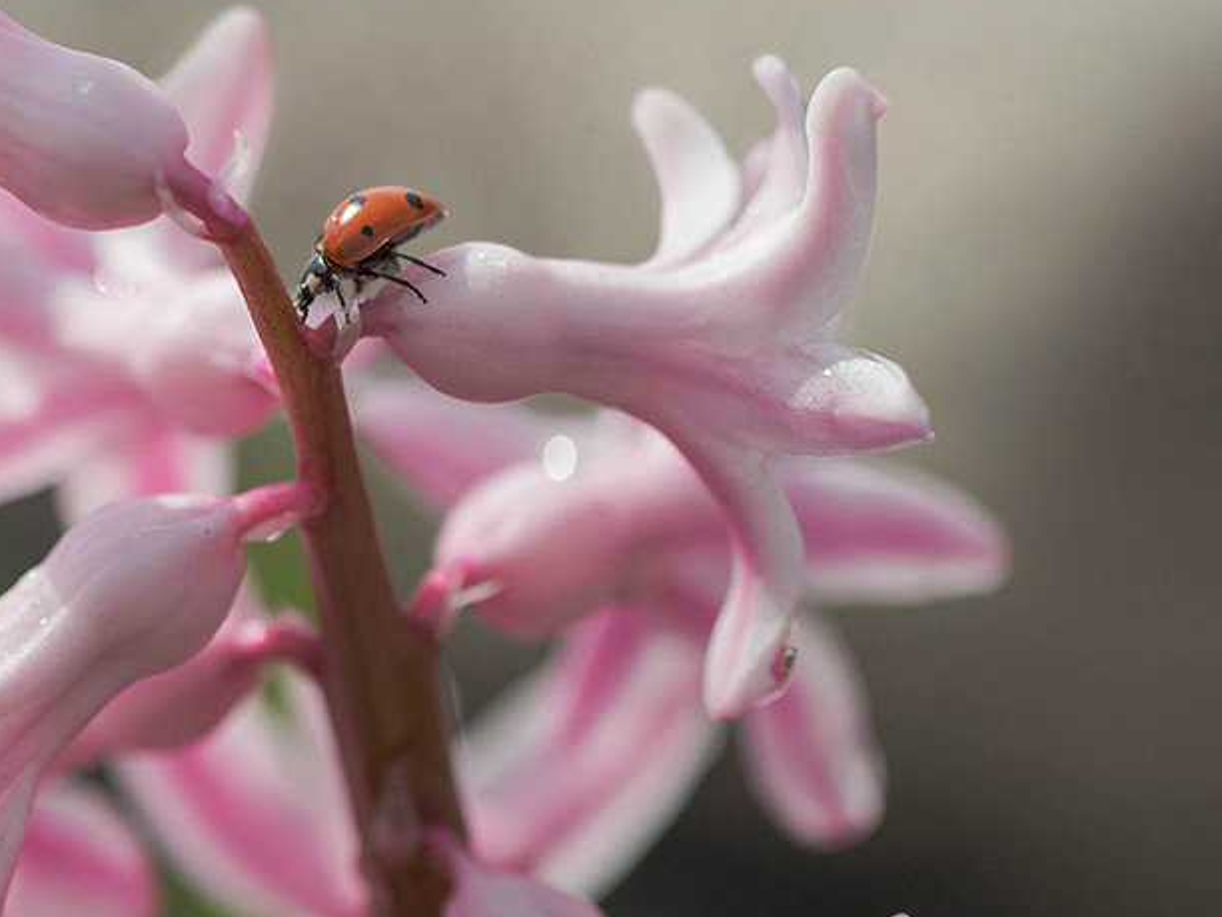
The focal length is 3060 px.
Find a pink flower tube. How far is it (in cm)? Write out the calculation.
Pixel: (699, 334)
Opposite edges: (669, 94), (729, 712)
Size in the image = sqrt((729 - 669)**2 + (712 - 94)**2) = 621 px
True size ~ 2.6 cm
Depth = focal length * true size / size in the image = 3060 * 2.6 / 621 = 12.8 cm
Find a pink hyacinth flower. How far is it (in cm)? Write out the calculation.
Pixel: (675, 566)
Opposite edges: (358, 416), (981, 590)
Size in the image = sqrt((981 - 358)**2 + (590 - 416)**2) = 647 px
True size ~ 3.3 cm
Depth = focal length * true size / size in the image = 3060 * 3.3 / 647 = 15.6 cm
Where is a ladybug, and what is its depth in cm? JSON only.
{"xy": [368, 242], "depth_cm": 12.6}
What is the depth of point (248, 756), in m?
0.177
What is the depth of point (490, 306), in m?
0.126
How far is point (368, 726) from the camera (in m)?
0.137
